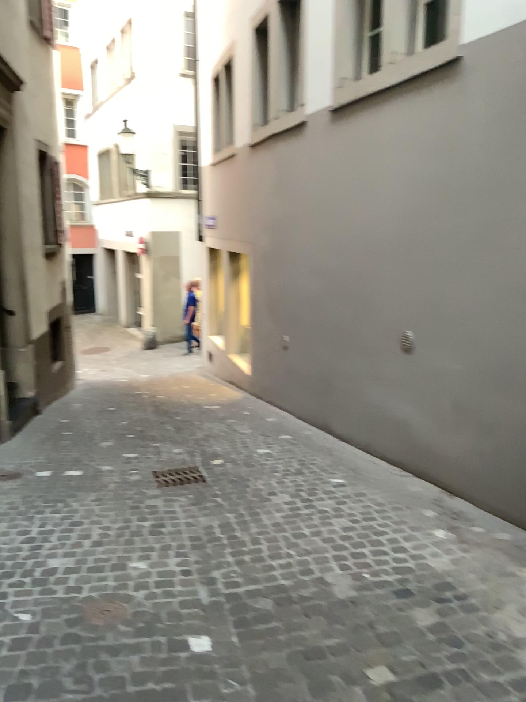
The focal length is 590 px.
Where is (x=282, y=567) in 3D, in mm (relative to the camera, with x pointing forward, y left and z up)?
(2924, -101, -1117)

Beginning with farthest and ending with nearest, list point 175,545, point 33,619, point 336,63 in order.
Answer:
1. point 336,63
2. point 175,545
3. point 33,619

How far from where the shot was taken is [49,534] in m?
3.34

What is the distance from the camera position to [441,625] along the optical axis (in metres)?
2.37

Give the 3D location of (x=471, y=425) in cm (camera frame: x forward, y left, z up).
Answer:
(364, -130, -51)

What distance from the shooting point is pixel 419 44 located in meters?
3.93

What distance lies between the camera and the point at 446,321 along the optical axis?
3818 mm

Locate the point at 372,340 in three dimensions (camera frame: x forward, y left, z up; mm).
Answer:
(4754, -897, 26)

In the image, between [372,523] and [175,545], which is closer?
[175,545]

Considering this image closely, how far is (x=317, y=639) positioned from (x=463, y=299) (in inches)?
87.0

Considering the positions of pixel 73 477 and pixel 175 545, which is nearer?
pixel 175 545

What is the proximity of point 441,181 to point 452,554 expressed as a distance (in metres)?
2.26

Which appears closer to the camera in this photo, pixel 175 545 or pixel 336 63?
pixel 175 545

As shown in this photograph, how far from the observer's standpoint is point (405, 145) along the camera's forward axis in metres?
4.12

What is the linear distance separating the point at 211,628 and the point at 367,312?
9.77ft

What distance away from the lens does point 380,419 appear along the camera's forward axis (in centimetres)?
470

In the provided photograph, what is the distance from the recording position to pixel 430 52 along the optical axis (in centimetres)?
378

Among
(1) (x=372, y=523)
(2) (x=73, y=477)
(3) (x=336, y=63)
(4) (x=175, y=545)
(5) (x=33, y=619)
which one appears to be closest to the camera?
(5) (x=33, y=619)

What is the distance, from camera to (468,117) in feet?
11.4

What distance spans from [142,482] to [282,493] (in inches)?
41.5

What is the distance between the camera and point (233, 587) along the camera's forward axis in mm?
2750

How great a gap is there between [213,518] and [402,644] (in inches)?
61.9

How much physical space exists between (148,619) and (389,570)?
1161 millimetres
